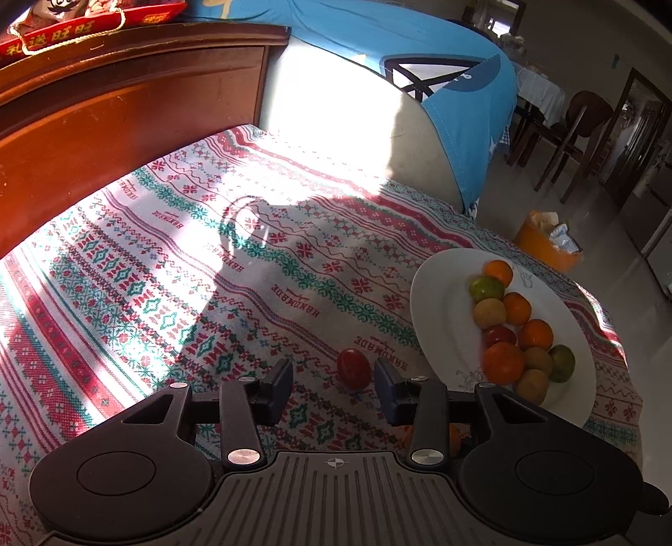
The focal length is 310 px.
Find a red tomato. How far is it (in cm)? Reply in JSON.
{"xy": [353, 366], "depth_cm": 18.2}
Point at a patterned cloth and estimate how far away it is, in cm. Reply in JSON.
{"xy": [243, 251], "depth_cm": 24.1}
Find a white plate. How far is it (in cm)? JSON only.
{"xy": [449, 336], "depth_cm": 22.3}
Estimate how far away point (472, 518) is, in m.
0.041
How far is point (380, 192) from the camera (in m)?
0.345
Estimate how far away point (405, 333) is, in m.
0.227
